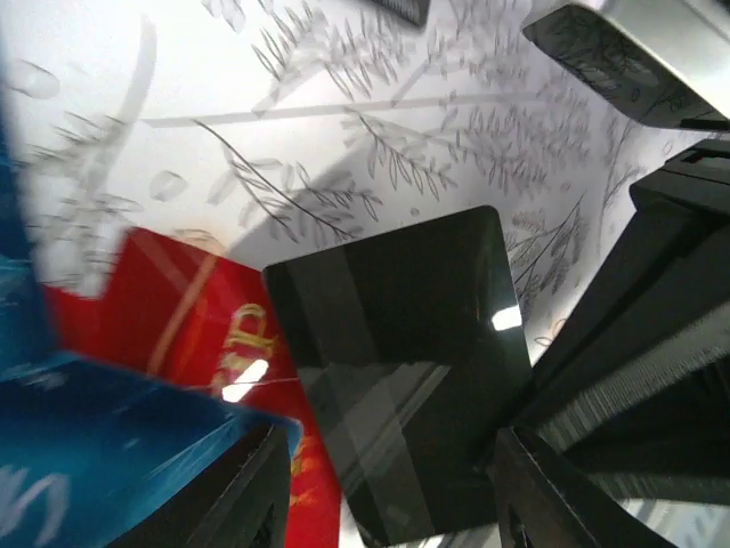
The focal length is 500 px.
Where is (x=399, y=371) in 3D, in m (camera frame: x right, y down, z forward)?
(0.008, 0.022, 0.112)

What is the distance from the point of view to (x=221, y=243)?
0.383 ft

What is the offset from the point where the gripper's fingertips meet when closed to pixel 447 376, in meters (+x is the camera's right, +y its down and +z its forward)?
(0.013, -0.011, 0.019)

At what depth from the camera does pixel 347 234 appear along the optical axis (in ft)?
0.439

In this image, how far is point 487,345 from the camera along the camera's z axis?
112 mm

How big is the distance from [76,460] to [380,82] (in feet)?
0.379

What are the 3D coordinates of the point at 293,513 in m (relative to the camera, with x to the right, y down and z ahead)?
(-0.018, 0.062, 0.128)

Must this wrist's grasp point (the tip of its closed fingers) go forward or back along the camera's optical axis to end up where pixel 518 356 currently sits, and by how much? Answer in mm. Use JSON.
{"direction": "forward", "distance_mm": 18}

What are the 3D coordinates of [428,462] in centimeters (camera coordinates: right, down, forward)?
(1.6, 4.6, 12.1)

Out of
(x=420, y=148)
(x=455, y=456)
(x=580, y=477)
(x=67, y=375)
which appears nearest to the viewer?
(x=580, y=477)

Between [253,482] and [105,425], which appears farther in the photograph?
[105,425]

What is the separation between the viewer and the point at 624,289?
0.113 m

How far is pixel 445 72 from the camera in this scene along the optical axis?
0.485 ft

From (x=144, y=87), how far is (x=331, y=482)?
107 mm

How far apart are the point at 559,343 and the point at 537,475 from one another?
2.28 inches

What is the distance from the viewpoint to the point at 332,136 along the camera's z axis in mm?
130

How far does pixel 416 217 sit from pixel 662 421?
0.084m

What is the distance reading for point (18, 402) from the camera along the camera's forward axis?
0.096m

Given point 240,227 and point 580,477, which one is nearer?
point 580,477

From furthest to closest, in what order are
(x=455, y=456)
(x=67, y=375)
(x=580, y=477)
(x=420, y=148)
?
(x=420, y=148) → (x=455, y=456) → (x=67, y=375) → (x=580, y=477)

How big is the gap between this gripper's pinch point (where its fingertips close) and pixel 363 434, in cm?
2.3

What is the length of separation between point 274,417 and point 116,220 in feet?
0.190

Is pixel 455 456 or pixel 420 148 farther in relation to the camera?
pixel 420 148

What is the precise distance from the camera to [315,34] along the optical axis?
4.92 inches

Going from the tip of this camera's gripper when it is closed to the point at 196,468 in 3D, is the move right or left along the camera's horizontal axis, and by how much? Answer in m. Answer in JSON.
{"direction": "left", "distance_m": 0.044}

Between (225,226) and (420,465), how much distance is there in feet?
0.244

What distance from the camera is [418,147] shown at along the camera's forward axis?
144 mm
